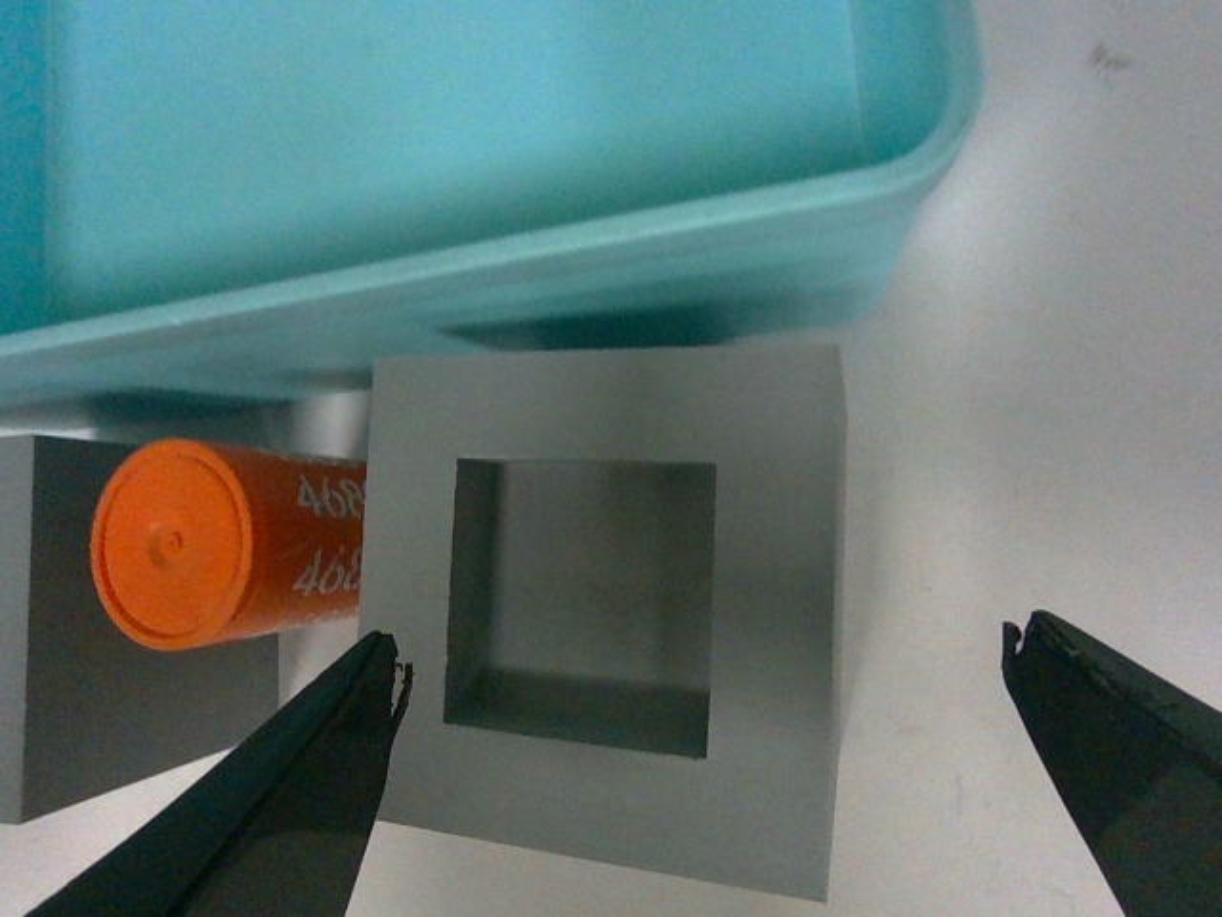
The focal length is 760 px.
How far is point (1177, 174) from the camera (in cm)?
18.5
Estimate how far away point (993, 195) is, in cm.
19.7
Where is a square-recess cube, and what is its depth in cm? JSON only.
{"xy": [783, 497], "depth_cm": 12.8}
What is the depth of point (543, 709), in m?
0.148
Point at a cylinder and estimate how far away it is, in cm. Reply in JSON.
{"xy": [193, 545], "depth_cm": 16.5}
